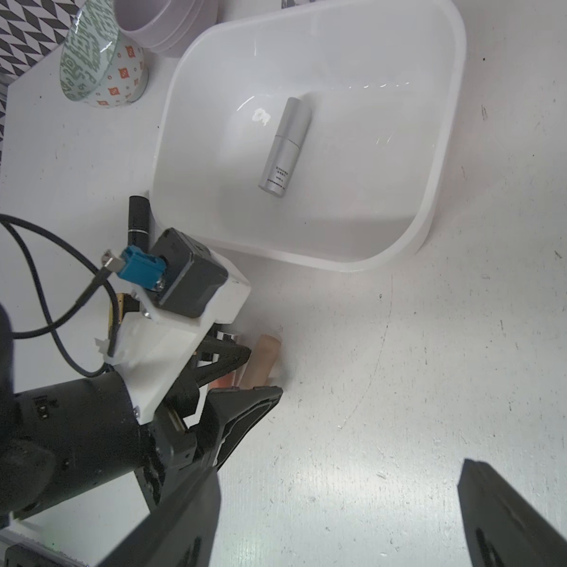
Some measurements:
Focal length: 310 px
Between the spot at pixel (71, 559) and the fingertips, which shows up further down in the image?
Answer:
the spot at pixel (71, 559)
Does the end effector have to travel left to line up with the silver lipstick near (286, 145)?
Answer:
yes
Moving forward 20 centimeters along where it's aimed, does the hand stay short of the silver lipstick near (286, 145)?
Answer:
yes
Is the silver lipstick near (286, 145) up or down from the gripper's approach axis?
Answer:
up
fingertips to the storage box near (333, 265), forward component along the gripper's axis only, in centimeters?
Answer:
~11.7 centimeters
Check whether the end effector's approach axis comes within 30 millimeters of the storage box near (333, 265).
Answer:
yes
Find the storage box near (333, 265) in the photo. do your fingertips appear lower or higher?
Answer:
lower
